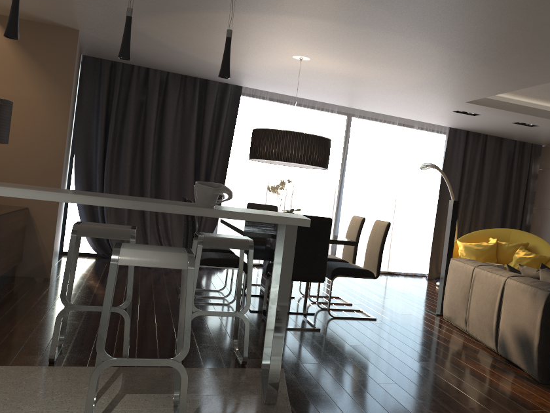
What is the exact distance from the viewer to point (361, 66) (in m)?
5.81

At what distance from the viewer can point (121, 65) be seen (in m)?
7.72

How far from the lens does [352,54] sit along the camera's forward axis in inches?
213

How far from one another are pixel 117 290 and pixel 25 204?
127 cm

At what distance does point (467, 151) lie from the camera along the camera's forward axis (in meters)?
9.24

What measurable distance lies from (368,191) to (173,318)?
5027 millimetres

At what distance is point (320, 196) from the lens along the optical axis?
29.2 feet

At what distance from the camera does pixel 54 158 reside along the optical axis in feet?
20.1

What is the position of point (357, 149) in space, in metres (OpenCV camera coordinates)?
(1.30, -0.90, 9.03)

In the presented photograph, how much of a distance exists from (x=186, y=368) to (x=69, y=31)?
3.97m

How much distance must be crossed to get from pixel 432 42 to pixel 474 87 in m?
1.61

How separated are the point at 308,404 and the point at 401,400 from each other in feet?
1.90

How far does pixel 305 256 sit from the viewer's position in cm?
485

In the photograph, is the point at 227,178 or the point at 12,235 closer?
the point at 12,235

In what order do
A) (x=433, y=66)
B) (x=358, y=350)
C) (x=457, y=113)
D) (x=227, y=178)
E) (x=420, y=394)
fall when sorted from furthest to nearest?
(x=227, y=178) > (x=457, y=113) > (x=433, y=66) > (x=358, y=350) > (x=420, y=394)

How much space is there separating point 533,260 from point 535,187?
2981mm

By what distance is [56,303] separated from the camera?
5.05 m

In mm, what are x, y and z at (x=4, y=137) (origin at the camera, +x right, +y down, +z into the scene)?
(-2237, -579, 5209)

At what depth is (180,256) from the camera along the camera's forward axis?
2647 millimetres

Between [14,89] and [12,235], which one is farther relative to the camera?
[14,89]

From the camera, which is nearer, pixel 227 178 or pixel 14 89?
pixel 14 89

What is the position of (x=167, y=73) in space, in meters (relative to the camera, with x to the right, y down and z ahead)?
(-1.41, -1.77, 7.99)

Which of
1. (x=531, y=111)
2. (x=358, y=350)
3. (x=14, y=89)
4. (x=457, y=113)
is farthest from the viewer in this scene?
(x=457, y=113)
